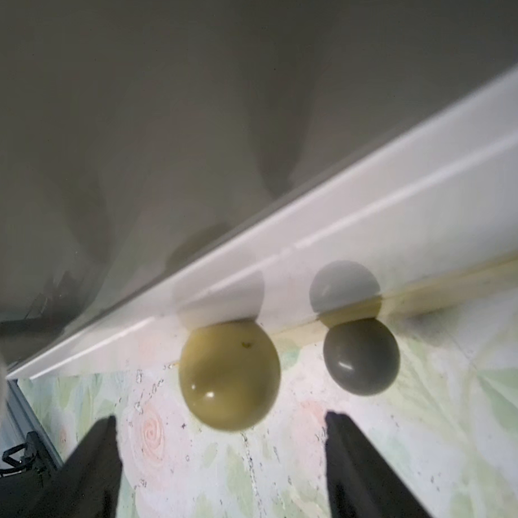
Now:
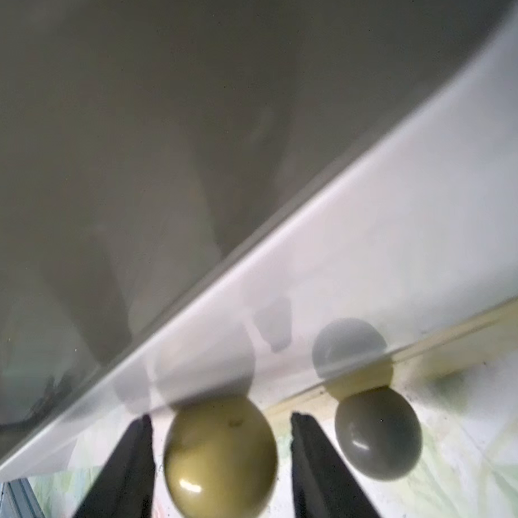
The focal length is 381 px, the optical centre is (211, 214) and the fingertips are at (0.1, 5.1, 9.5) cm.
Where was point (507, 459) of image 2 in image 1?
[492, 365]
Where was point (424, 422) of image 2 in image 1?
[403, 348]
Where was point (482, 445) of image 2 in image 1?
[470, 354]
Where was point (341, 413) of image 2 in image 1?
[329, 338]
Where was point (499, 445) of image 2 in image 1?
[486, 353]
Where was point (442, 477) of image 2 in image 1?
[430, 382]
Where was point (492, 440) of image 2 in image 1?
[480, 349]
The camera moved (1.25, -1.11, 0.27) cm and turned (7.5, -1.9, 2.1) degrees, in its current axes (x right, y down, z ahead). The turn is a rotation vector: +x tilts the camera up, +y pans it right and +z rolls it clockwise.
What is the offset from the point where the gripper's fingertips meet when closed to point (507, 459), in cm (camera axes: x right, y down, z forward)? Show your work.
Same point in image 1: (492, 365)
Lens distortion: small, but non-square pixels can throw off triangulation
Estimated depth ~ 13.3 cm
Right of the camera ~ 10.4 cm
Down from the camera ~ 8.0 cm
Offset = (right, down, depth) - fingertips = (10.4, 8.0, 13.3) - (0.1, 5.1, 9.5) = (10.3, 2.9, 3.8) cm
Between the fingers? no
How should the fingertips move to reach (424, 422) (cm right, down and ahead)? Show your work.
Same point in image 1: (403, 348)
Lens distortion: small, but non-square pixels can throw off triangulation
Estimated depth ~ 15.6 cm
Right of the camera ~ 8.7 cm
Down from the camera ~ 8.0 cm
Offset = (right, down, depth) - fingertips = (8.7, 8.0, 15.6) - (0.1, 5.1, 9.5) = (8.6, 2.9, 6.1) cm
Between the fingers? no
